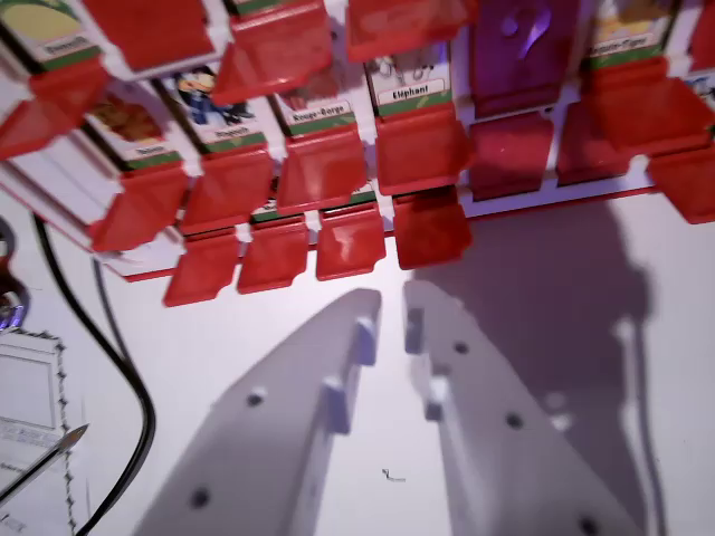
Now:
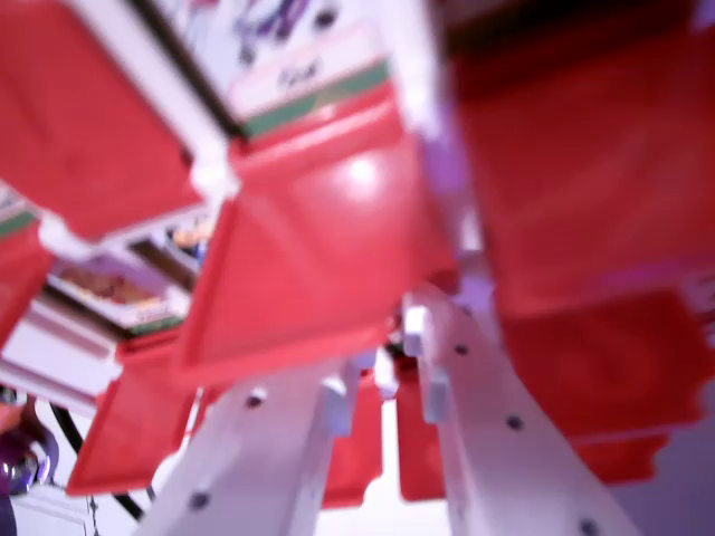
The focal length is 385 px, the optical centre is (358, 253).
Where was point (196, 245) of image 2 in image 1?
[192, 95]
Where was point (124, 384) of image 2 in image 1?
[126, 197]
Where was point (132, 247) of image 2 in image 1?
[153, 84]
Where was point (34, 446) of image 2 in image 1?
[8, 295]
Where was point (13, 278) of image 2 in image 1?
[85, 85]
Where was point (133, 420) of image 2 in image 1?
[140, 211]
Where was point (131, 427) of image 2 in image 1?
[139, 214]
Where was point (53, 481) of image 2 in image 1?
[20, 328]
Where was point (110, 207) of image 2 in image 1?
[154, 45]
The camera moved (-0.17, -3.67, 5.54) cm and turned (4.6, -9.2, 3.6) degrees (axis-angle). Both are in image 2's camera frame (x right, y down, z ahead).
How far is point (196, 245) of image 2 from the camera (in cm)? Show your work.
In image 1: (192, 95)
Lens distortion: small
With the camera's turn undone = (192, 95) rotated by (-4.6, 9.2, -3.6) degrees = (257, 145)
Parallax in y = 145 - 245 = -100 px
Pixels from centre = 145 - 253 = -108 px
Depth = (focal length · move down - pixels from centre · move ahead) / parallax = (385 · (-3.67) - (-108) · 5.54) / (-100) = (-1412.95 - (-598.32)) / (-100) = -814.63 / (-100) = 8.1 cm
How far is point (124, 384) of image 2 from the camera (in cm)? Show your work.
In image 1: (126, 197)
Lens distortion: small
With the camera's turn undone = (126, 197) rotated by (-4.6, 9.2, -3.6) degrees = (203, 243)
Parallax in y = 243 - 384 = -141 px
Pixels from centre = 243 - 253 = -10 px
Depth = (focal length · move down - pixels from centre · move ahead) / parallax = (385 · (-3.67) - (-10) · 5.54) / (-141) = (-1412.95 - (-55.4)) / (-141) = -1357.55 / (-141) = 9.6 cm
